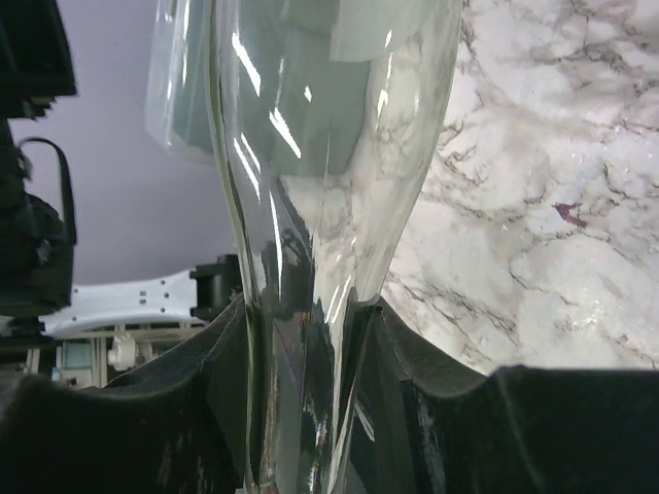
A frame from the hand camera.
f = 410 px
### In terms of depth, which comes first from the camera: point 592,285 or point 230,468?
point 230,468

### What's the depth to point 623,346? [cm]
24.8

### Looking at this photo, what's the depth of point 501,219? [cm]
32.4

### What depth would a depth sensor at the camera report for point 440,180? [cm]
38.1

